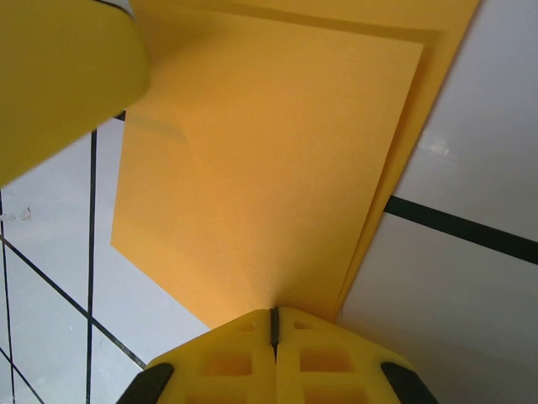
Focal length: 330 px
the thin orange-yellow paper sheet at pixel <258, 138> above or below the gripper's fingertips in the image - above
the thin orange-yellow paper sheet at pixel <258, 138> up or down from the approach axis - up
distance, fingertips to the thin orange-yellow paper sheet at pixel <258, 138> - 2 inches
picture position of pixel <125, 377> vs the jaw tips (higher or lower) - lower
